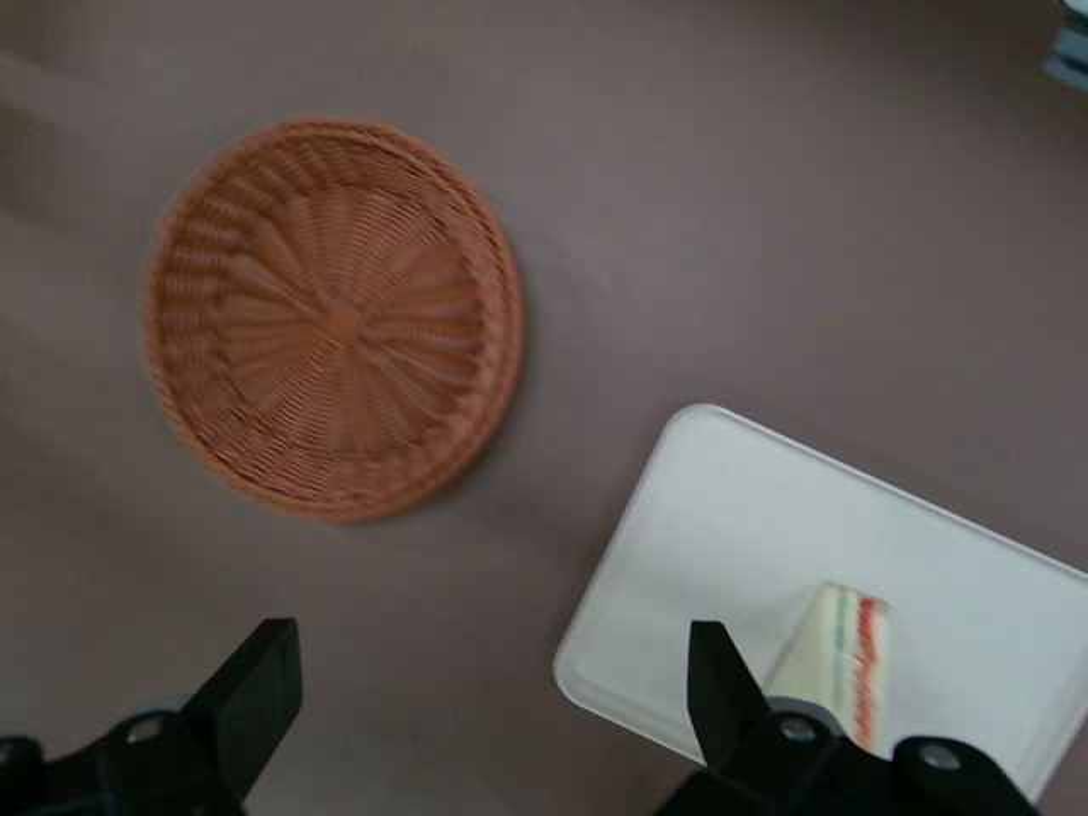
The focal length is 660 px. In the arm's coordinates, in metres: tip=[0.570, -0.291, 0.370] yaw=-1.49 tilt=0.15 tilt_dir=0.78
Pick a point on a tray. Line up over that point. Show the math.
Tray: pixel (748, 544)
Where the gripper would land: (576, 459)
Gap right in the image: about 0.134 m
Gap up in the image: about -0.068 m
Image right, in the arm's axes = (cos(yaw), sin(yaw)) = (cos(-1.49), sin(-1.49)) = (0.081, -0.997)
Image up, in the arm's axes = (-sin(yaw), cos(yaw)) = (0.997, 0.081)
Move = gap right * image right + gap up * image up = 0.134 * (0.081, -0.997) + (-0.068) * (0.997, 0.081) = (-0.057, -0.139) m
Goal = tip + move = (0.570, -0.291) + (-0.057, -0.139) = (0.513, -0.430) m
Length of the move = sqrt((-0.057)^2 + (-0.139)^2) = 0.150 m
Lined up to begin with (within 0.02 m)? 0.150 >= 0.02, so no
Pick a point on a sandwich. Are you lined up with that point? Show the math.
Sandwich: pixel (840, 655)
Where the gripper would land: (576, 459)
Gap right in the image: about 0.190 m
Gap up in the image: about -0.138 m
Image right, in the arm's axes = (cos(yaw), sin(yaw)) = (cos(-1.49), sin(-1.49)) = (0.081, -0.997)
Image up, in the arm's axes = (-sin(yaw), cos(yaw)) = (0.997, 0.081)
Move = gap right * image right + gap up * image up = 0.190 * (0.081, -0.997) + (-0.138) * (0.997, 0.081) = (-0.122, -0.201) m
Goal = tip + move = (0.570, -0.291) + (-0.122, -0.201) = (0.448, -0.492) m
Length of the move = sqrt((-0.122)^2 + (-0.201)^2) = 0.235 m
Lined up (within 0.02 m)? 0.235 >= 0.02, so no
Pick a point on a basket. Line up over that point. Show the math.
Basket: pixel (332, 337)
Where the gripper would land: (576, 459)
Gap right in the image: about -0.194 m
Gap up in the image: about 0.101 m
Image right, in the arm's axes = (cos(yaw), sin(yaw)) = (cos(-1.49), sin(-1.49)) = (0.081, -0.997)
Image up, in the arm's axes = (-sin(yaw), cos(yaw)) = (0.997, 0.081)
Move = gap right * image right + gap up * image up = -0.194 * (0.081, -0.997) + 0.101 * (0.997, 0.081) = (0.085, 0.202) m
Goal = tip + move = (0.570, -0.291) + (0.085, 0.202) = (0.655, -0.089) m
Length of the move = sqrt(0.085^2 + 0.202^2) = 0.219 m
Lined up to begin with (within 0.02 m)? 0.219 >= 0.02, so no
